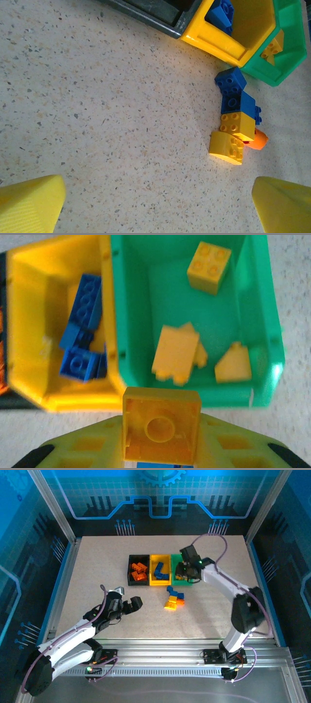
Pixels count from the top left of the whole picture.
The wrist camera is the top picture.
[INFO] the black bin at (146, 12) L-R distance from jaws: 1.3 centimeters to the left.
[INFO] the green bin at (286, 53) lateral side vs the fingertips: Right.
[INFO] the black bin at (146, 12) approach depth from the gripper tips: 13.7 centimeters.
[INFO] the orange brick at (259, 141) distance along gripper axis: 17.2 centimeters.
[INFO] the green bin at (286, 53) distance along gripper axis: 28.1 centimeters.
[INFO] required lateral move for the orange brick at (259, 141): Right.
